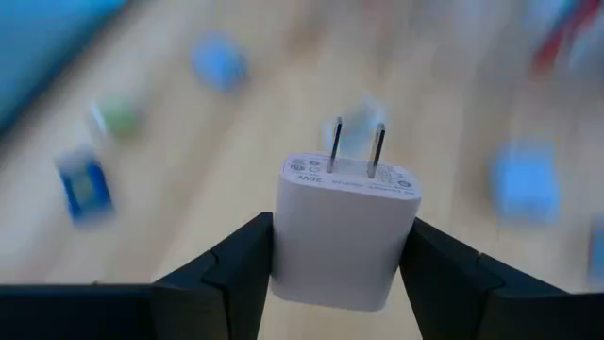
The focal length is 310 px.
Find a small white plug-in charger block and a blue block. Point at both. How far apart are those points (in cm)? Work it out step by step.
Small white plug-in charger block: pixel (349, 198), depth ~ 8.1 cm
Blue block: pixel (525, 194), depth ~ 27.0 cm
Gap in the image plane ~ 18.5 cm
Depth gap = 27.0 - 8.1 = 18.9 cm
Distance = sqrt(gap in the image plane**2 + depth gap**2) = sqrt(18.5**2 + 18.9**2) = 26.4 cm
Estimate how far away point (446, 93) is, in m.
0.36
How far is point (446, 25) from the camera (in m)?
0.41
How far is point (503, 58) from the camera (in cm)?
37.7
